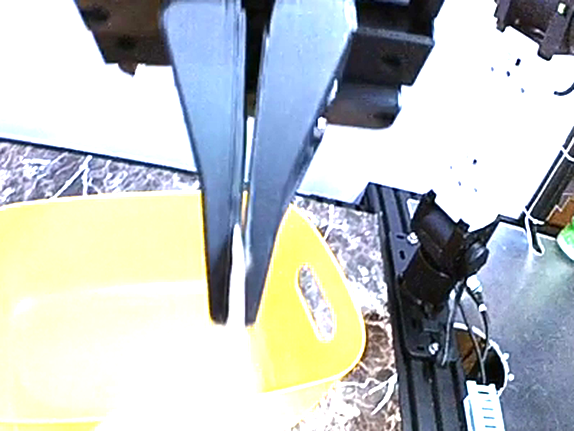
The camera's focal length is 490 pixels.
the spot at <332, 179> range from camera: 30.3 inches
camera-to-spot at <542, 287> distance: 26.7 inches
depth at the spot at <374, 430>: 17.3 inches
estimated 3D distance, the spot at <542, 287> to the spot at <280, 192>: 27.5 inches
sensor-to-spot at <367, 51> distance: 5.4 inches
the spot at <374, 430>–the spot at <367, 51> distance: 15.6 inches
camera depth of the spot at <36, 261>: 16.6 inches
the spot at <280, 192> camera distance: 4.3 inches
